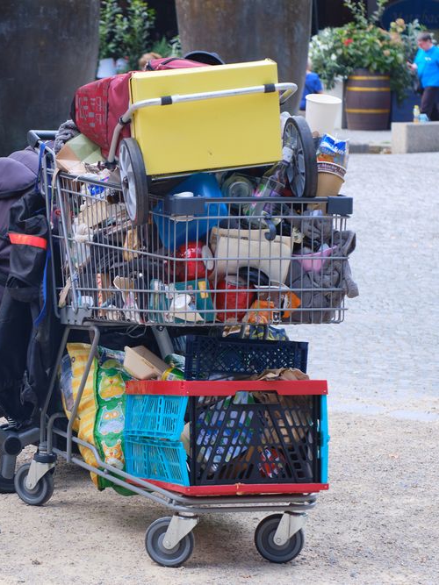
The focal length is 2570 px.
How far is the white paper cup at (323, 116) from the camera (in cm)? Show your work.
Endpoints: (323, 93), (323, 134)
Real size ≈ 14.6 cm
Apparent size = 134 − 93 = 41 px
Distance = focal length × real size / apparent size = 2570 × 14.6 / 41 = 915.2 cm
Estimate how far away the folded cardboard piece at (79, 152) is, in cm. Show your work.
Endpoints: (62, 145), (95, 173)
Real size ≈ 15.2 cm
Apparent size = √((95 − 62)² + (173 − 145)²) = 43 px
Distance = focal length × real size / apparent size = 2570 × 15.2 / 43 = 908.5 cm
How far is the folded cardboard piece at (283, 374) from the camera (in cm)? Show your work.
Endpoints: (250, 377), (309, 377)
Real size ≈ 20.2 cm
Apparent size = 309 − 250 = 59 px
Distance = focal length × real size / apparent size = 2570 × 20.2 / 59 = 879.9 cm
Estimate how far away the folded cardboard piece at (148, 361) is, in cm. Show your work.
Endpoints: (123, 366), (169, 366)
Real size ≈ 15.8 cm
Apparent size = 169 − 123 = 46 px
Distance = focal length × real size / apparent size = 2570 × 15.8 / 46 = 882.7 cm
